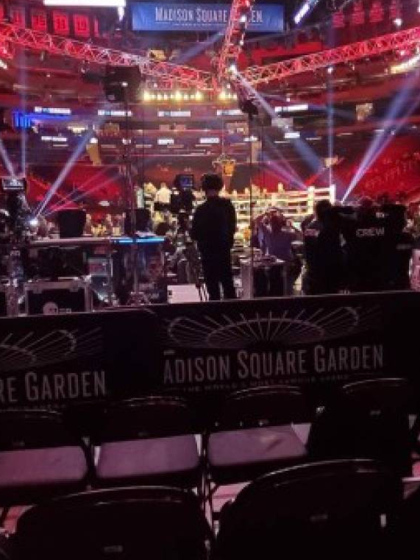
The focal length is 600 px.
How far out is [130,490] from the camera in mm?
1407

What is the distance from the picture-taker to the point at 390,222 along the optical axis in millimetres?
6090

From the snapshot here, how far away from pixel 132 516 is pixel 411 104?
873 inches

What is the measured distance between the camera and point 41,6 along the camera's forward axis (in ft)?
62.1

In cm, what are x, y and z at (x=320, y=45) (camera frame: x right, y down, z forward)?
(407, -864, 2180)

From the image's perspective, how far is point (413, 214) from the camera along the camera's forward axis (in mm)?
15680

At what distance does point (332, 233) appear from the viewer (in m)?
6.01

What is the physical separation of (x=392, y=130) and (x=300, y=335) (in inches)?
799

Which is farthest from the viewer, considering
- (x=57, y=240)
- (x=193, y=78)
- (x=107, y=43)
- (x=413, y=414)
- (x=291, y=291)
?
(x=107, y=43)

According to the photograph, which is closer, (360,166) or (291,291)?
(291,291)

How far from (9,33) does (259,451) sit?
14439mm

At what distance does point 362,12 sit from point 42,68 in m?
11.1

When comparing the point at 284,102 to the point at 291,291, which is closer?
the point at 291,291

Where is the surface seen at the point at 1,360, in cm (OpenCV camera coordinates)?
(-95, 37, 275)

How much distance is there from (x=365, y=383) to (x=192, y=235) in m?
4.02

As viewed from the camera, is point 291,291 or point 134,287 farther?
point 291,291

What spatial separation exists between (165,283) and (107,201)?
609 inches

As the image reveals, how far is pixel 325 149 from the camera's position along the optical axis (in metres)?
23.1

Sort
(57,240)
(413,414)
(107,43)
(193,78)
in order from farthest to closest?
(107,43) > (193,78) > (57,240) > (413,414)

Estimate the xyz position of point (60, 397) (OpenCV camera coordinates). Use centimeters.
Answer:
(-70, 55, 284)

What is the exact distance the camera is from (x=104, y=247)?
6957mm

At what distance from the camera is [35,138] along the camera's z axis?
2082cm

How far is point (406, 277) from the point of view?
245 inches
